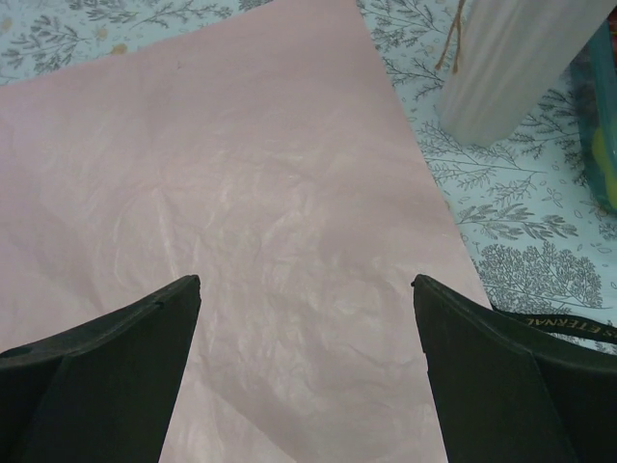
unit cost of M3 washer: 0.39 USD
<question>Pick the farther one: the point @ (x=511, y=68) or the sheet @ (x=241, y=193).</question>
<answer>The sheet</answer>
<question>how far is it the spot at (x=580, y=27) to the point @ (x=511, y=68)
In metres, please.</question>
<answer>~0.044 meters</answer>
<question>Under 0.8 meters from the camera, the spot at (x=105, y=309)?</question>
<answer>Yes</answer>
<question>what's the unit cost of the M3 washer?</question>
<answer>The M3 washer costs 0.39 USD per unit.</answer>
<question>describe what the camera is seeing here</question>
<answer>A wrist-camera view of a plain pale pink sheet lying on a patterned surface, with a whitish container at the upper right and black gripper fingers at the bottom.</answer>
<question>the depth at the spot at (x=260, y=379) (metres)?</question>
<answer>~0.349 meters</answer>
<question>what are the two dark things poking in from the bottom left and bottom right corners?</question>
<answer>They look like the gripper's own black fingers.</answer>
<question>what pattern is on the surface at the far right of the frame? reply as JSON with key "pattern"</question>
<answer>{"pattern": "leafy branches"}</answer>
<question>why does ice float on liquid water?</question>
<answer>Ice floats because water expands as it freezes, making it less dense than the liquid.</answer>
